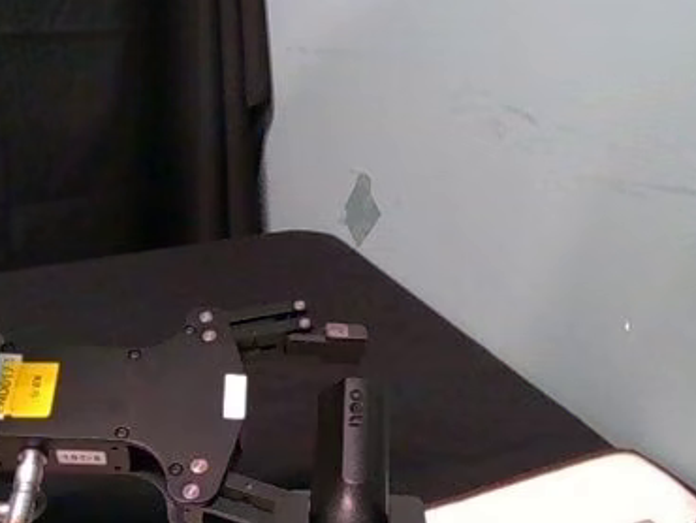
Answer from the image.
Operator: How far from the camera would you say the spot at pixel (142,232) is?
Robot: 86.6cm.
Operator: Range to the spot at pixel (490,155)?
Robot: 53.6cm.
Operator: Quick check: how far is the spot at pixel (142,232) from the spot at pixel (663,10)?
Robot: 62.9cm.
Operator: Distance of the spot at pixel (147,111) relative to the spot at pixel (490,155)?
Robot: 44.3cm.
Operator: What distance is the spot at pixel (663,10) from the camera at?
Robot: 39.7cm.
